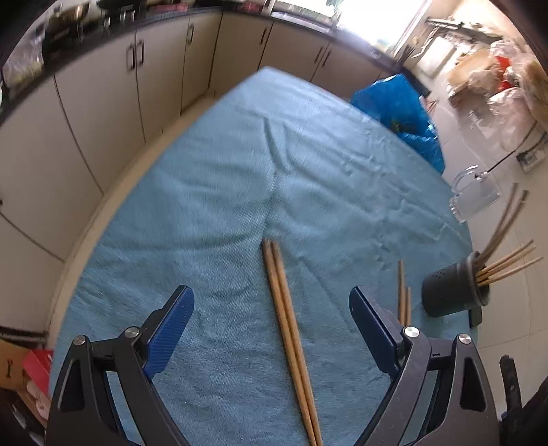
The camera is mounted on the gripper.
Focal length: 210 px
Operator: Give me the range from the camera to the spot at pixel (319,250).
Robot: 22.7 centimetres.
Operator: Give me the range from the camera to the blue cloth near (240,172).
Robot: 24.0 centimetres.
Operator: Give me the range from the camera to the spot at pixel (424,103).
Robot: 79.1 centimetres.
Operator: Give me the range from the camera to the spot at pixel (312,148).
Robot: 30.1 centimetres.
